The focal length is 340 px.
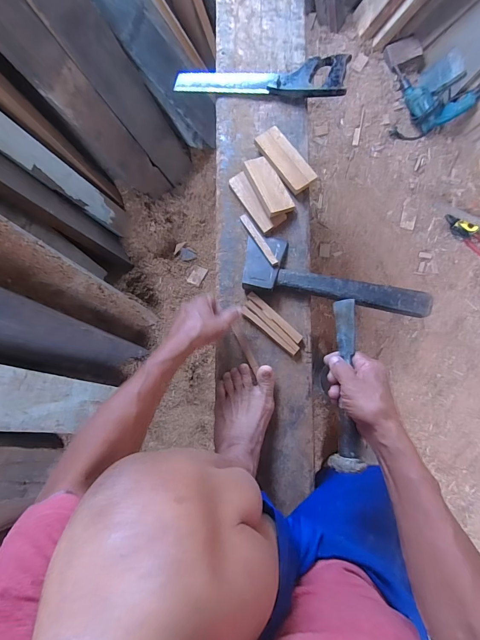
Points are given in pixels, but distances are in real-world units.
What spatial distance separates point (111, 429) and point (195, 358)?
2.240 feet

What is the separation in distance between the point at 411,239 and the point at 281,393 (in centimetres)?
91.1

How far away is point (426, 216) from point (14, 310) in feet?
4.169

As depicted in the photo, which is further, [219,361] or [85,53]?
[85,53]

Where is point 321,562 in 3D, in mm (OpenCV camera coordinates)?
(97, 289, 401)

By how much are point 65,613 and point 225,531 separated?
3.72 inches

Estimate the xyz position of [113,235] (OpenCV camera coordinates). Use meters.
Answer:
(-0.394, -0.262, 1.049)

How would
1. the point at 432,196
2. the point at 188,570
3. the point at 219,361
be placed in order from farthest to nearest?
1. the point at 432,196
2. the point at 219,361
3. the point at 188,570

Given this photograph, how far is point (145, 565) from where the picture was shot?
17.1cm

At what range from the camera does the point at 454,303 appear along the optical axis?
115.8 centimetres

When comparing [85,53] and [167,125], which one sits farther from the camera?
[167,125]

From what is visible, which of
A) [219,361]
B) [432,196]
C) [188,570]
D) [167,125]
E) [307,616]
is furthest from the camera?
[432,196]

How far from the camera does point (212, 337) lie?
0.517 metres

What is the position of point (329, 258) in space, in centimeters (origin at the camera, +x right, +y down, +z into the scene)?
(32.6, -22.3, 122.8)

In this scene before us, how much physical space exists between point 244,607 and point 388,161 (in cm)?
138.3

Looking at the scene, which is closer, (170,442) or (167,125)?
(170,442)

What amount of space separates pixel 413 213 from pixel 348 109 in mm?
460

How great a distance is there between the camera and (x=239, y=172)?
0.661m

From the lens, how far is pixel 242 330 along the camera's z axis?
0.615 m

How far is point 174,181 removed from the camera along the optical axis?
3.924 ft

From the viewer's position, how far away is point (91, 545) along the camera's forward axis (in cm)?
17.8

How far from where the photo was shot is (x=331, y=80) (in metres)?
0.633

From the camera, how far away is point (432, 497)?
14.49 inches
